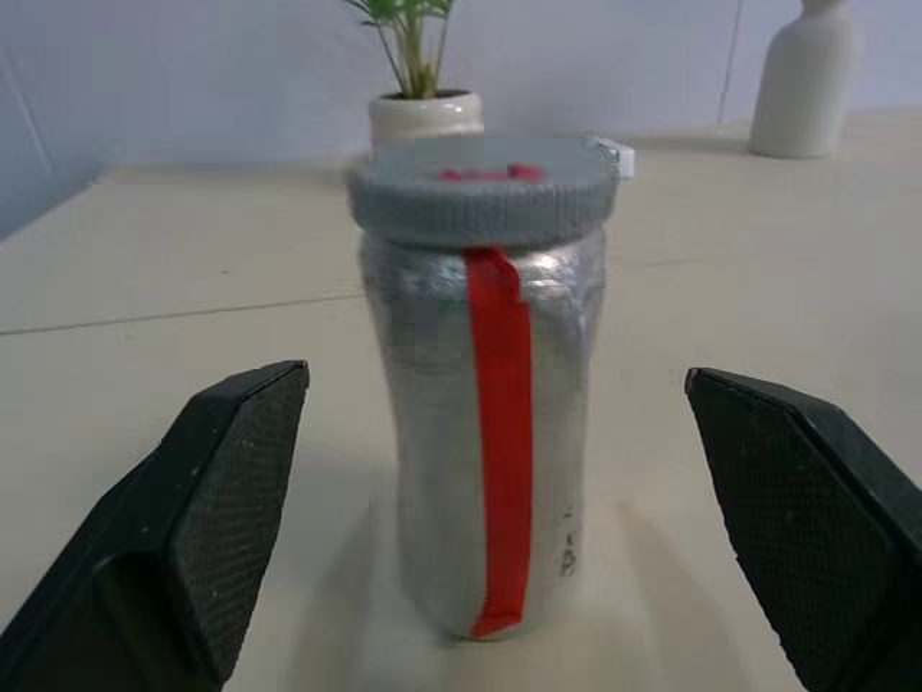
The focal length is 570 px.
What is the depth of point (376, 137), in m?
0.499
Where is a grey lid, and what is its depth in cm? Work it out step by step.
Location: (405, 202)
Edge pixels: (350, 194), (614, 189)
Apparent size = sqrt((614 - 350)^2 + (194 - 189)^2) = 264 px
Actual size: about 4.2 cm
Depth = focal length * actual size / apparent size = 570 * 4.2 / 264 = 9.1 cm
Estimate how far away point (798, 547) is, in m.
0.070
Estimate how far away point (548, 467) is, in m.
0.105
